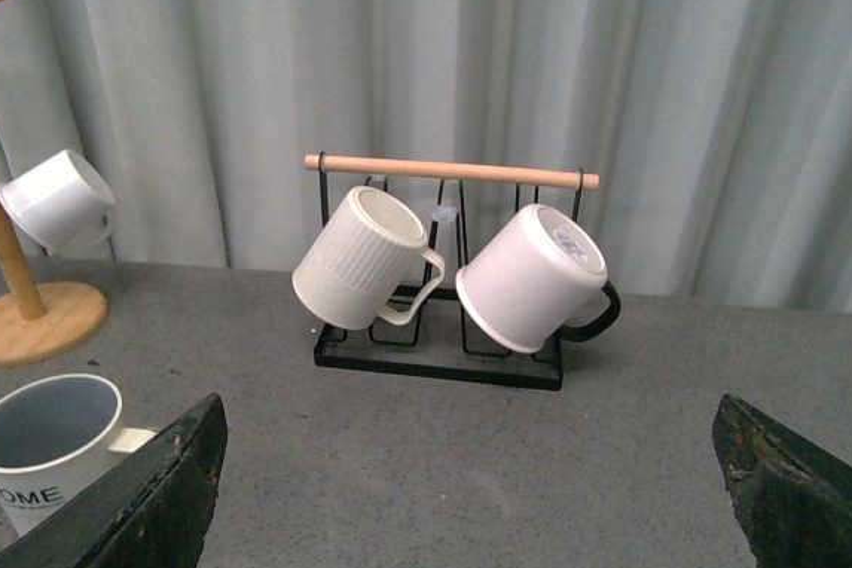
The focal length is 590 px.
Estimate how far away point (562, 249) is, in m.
0.435
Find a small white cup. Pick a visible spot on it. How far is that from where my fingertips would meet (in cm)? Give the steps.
Where the fingertips would meet: pixel (456, 409), depth ≈ 10.0 cm
Small white cup: pixel (60, 201), depth ≈ 51.6 cm
Forward = object depth − fingertip depth = 51.6 − 10.0 = 41.6 cm
Right of the fingertips ≈ -31.5 cm
Down from the fingertips ≈ -8.8 cm
Straight-line distance = √(forward² + right² + down²) = √(41.6² + (-31.5)² + (-8.8)²) = 52.9 cm
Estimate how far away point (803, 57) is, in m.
0.554
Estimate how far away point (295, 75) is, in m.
0.576
